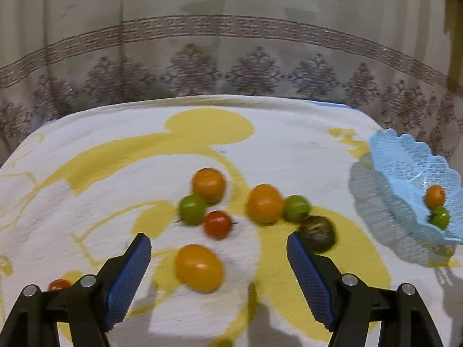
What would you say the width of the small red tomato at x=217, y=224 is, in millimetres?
27 mm

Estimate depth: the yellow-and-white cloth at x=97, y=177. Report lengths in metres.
0.265 m

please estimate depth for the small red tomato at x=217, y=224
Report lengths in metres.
0.204 m

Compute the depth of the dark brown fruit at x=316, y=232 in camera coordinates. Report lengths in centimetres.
19.2 cm

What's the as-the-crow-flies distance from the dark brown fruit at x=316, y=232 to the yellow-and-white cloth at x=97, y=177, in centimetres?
26.9 cm

